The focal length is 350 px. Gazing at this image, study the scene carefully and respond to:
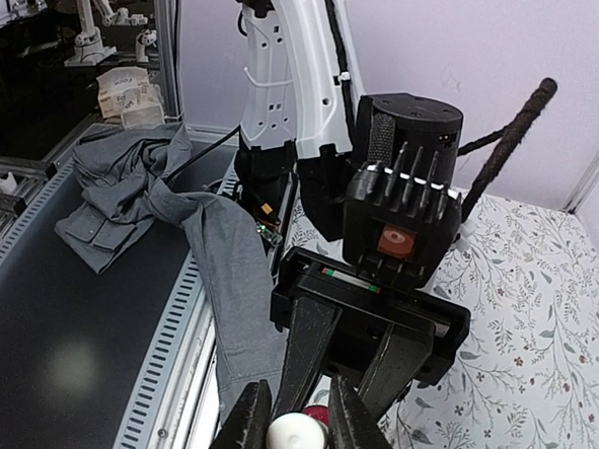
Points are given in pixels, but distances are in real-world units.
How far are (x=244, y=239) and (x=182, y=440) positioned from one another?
0.27 m

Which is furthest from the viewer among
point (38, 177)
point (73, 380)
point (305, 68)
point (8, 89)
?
point (8, 89)

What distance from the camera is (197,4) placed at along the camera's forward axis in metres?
0.55

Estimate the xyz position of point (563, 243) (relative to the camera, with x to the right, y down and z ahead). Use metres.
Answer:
(0.581, 0.045, 0.608)

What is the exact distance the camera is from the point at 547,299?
1.648ft

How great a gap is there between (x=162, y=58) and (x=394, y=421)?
746 millimetres

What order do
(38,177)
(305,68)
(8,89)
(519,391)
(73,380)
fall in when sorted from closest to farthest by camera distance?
(305,68) < (73,380) < (519,391) < (38,177) < (8,89)

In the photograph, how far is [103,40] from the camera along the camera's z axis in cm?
100.4

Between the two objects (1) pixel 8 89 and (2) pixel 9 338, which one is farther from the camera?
(1) pixel 8 89

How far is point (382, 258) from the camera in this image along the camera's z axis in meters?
0.12

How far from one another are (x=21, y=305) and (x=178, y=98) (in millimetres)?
529

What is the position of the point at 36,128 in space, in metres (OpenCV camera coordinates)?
(-2.010, -0.730, 2.044)

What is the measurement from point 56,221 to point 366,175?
0.62 metres

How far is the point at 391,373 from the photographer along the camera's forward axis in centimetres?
13.0

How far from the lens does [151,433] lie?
0.32m

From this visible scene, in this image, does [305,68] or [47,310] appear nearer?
[305,68]

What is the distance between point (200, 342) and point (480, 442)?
1.271 ft

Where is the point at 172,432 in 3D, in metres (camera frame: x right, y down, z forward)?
(-0.143, 0.238, 0.327)

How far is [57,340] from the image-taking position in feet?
1.23

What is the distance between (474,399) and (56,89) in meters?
3.34

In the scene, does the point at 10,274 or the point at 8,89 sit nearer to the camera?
the point at 10,274

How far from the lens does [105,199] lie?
508mm

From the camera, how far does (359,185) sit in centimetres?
10.0
